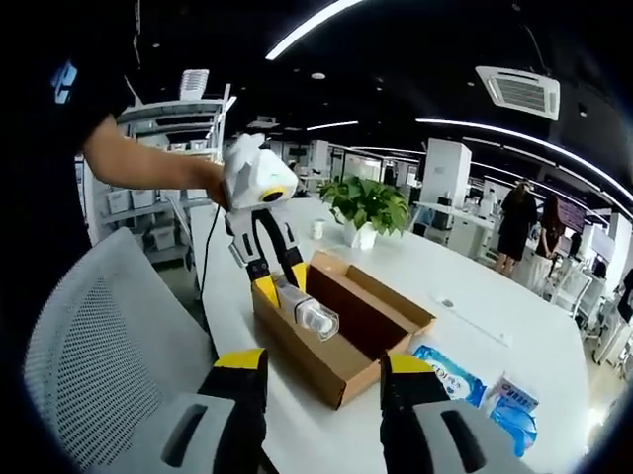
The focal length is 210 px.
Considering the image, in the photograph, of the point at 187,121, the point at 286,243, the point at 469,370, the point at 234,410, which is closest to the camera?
the point at 234,410

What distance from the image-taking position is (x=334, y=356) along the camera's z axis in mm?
359

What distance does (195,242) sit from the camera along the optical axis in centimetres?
77.9

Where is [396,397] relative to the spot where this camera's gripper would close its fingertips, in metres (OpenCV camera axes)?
(0.016, -0.002, -0.066)

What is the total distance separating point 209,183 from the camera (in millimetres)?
230

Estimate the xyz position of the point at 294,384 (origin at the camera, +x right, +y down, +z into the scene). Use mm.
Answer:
(-49, 216, 296)

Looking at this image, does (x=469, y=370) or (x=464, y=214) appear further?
(x=464, y=214)

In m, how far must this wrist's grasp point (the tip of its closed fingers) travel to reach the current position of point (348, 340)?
0.304

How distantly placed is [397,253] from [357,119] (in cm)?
505.9

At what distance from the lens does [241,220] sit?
231 millimetres

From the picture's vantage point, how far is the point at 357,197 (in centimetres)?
76.6

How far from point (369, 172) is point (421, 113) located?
99.23 inches

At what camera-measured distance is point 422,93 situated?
2.454 meters

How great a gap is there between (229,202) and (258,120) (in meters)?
6.386

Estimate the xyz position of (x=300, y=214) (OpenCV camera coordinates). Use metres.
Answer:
(-0.157, -0.261, 1.358)

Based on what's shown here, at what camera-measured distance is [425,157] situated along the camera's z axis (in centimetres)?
493.1

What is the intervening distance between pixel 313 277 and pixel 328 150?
6.150 meters

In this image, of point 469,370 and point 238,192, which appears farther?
point 469,370

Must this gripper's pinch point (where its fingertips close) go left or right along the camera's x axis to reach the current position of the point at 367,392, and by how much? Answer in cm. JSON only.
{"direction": "right", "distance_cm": 6.2}

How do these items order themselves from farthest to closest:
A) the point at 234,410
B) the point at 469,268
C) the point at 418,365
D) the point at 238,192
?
the point at 469,268 → the point at 238,192 → the point at 418,365 → the point at 234,410

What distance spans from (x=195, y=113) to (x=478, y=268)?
308.2 cm

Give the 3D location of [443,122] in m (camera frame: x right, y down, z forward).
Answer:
(2.495, -2.749, 3.201)

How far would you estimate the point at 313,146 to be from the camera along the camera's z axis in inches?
224.59

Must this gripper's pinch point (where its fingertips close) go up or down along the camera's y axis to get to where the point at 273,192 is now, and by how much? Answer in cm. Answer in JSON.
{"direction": "up", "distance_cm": 11.8}

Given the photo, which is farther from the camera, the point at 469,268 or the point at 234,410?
the point at 469,268

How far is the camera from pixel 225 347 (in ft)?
1.130

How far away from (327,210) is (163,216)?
226.3 cm
